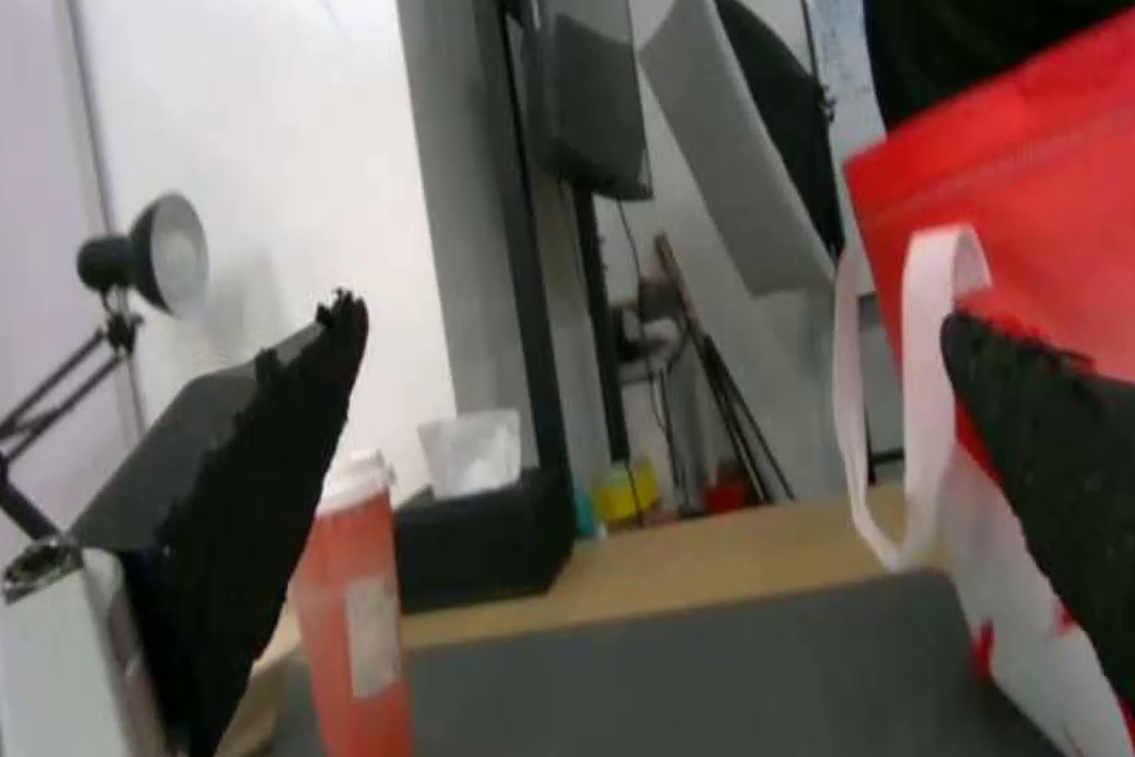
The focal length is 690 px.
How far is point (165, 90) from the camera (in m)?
1.063
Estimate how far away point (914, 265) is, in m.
0.293
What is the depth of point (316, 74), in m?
1.007
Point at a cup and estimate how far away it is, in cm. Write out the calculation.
Position in the image: (346, 598)
Edges: (299, 623), (400, 615)
Size in pixels = √((400 − 299)² + (623 − 615)²) = 101 px
Physical size ≈ 6.7 cm
Distance from the camera = focal length × physical size ÷ size in pixels = 690 × 6.7 ÷ 101 = 45.8 cm
